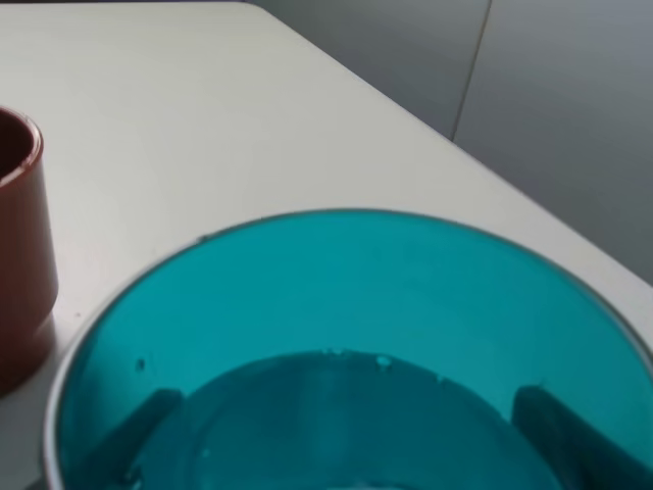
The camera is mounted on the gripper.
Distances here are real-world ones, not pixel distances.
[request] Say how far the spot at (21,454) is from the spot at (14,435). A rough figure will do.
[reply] About 1 cm
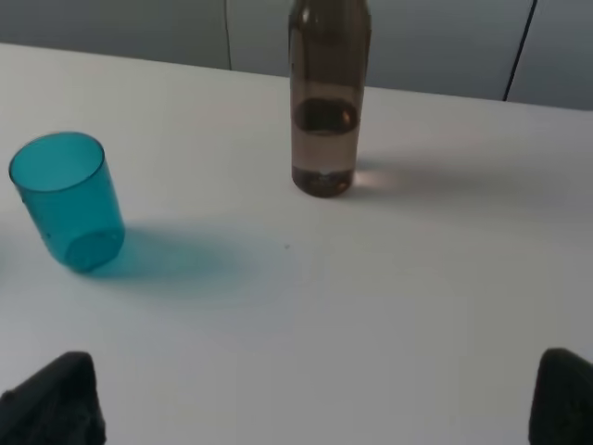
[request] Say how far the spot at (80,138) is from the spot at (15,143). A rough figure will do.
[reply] About 18 cm
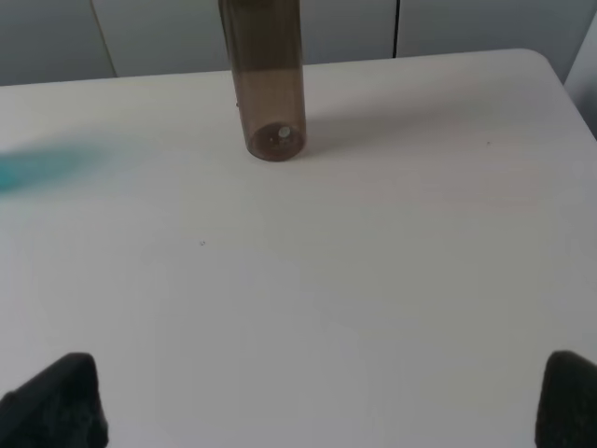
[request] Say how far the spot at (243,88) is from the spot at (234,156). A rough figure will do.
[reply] About 8 cm
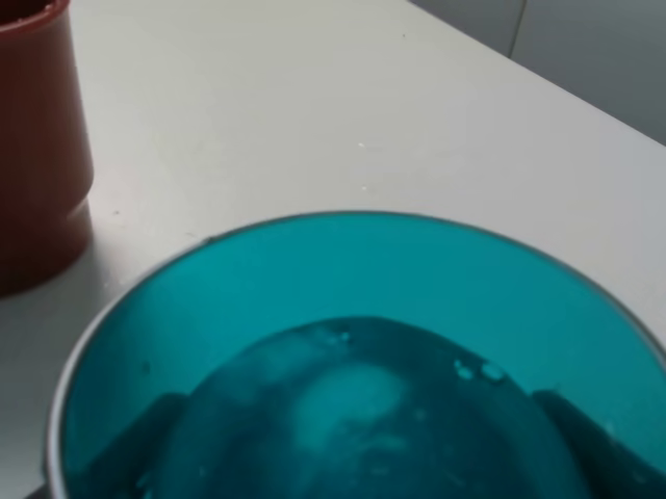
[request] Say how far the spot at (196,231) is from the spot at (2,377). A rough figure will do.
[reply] About 8 cm
